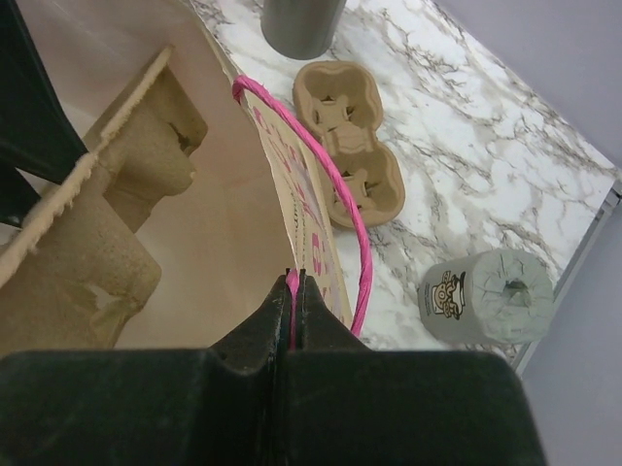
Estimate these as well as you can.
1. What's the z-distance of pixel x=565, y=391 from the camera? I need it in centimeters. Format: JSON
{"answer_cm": 47.0}
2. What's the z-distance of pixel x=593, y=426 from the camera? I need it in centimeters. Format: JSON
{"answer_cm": 41.7}
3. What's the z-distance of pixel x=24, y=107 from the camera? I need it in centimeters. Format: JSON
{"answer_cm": 13.0}
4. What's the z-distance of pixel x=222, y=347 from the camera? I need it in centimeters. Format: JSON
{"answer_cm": 8.2}
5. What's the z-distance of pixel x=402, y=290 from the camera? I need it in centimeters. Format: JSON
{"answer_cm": 49.4}
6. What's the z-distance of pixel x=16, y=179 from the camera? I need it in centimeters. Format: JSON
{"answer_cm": 15.6}
